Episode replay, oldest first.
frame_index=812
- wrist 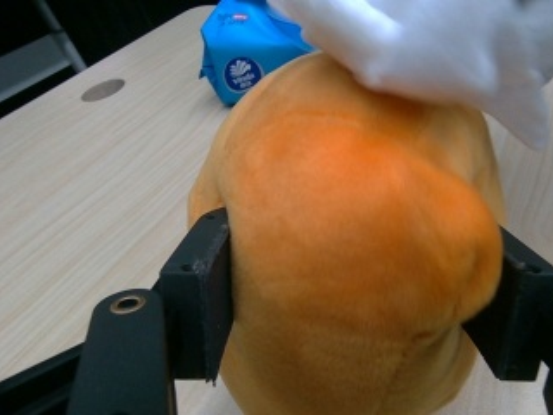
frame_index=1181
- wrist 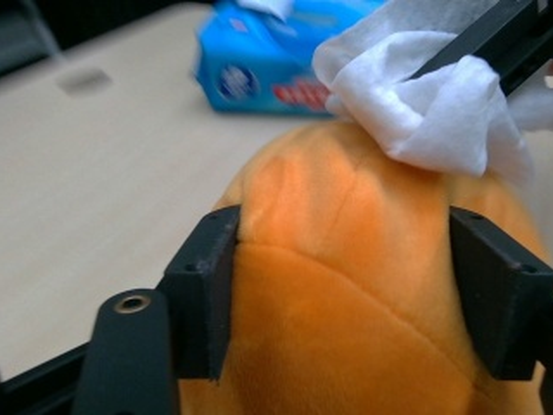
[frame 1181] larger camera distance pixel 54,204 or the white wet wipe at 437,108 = Pixel 54,204.
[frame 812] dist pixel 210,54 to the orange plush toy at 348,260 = 28.4 cm.
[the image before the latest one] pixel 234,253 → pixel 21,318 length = 20.5 cm.
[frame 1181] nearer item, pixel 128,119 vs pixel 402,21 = Pixel 402,21.
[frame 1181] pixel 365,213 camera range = 8.9 cm.
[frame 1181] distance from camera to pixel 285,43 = 29.2 cm.
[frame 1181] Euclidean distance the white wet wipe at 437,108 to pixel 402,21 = 2.7 cm.
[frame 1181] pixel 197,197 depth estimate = 26.1 cm.
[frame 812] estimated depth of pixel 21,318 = 22.4 cm.
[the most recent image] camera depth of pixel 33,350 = 19.3 cm.
